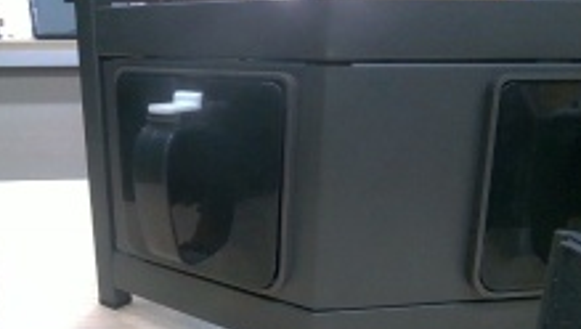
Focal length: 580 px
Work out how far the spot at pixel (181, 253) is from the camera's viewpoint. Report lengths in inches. It's 7.6 inches away.
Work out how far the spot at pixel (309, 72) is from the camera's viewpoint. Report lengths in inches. It's 7.1 inches away.
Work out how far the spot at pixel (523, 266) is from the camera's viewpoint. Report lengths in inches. It's 8.2 inches away.
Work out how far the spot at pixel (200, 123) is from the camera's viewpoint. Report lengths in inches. It's 7.4 inches away.
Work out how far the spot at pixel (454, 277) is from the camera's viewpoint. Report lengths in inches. It's 8.1 inches away.
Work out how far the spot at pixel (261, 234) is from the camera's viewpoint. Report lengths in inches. It's 7.7 inches away.
